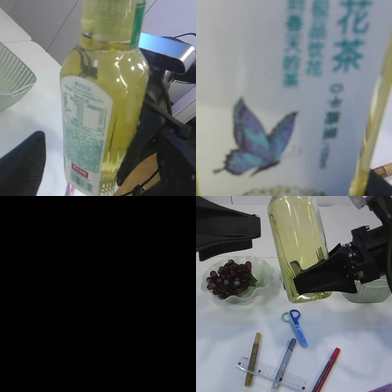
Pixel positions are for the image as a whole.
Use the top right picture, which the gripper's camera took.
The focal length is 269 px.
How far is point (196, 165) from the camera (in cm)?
6.3
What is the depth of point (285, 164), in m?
0.062
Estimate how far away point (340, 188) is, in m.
0.071
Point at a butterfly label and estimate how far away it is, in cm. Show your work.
Location: (255, 137)
Edge pixels: (233, 135), (283, 151)
Apparent size = √((283 - 233)² + (151 - 135)²) = 52 px
Physical size ≈ 1.1 cm
Depth = focal length · physical size / apparent size = 269 · 1.1 / 52 = 5.7 cm
